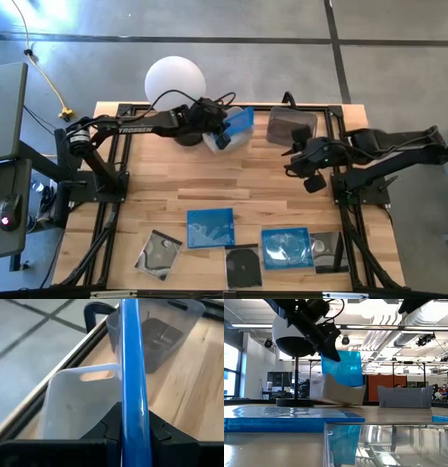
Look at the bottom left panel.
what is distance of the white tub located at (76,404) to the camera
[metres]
0.292m
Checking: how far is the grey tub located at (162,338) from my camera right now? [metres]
0.382m
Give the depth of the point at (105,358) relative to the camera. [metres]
0.367m
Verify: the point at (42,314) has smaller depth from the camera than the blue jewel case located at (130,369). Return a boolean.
false
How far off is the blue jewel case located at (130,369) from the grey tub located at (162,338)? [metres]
0.334m
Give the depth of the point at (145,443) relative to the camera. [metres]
0.067m
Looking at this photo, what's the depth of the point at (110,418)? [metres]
0.078m
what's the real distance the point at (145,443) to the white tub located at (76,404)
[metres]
0.241m
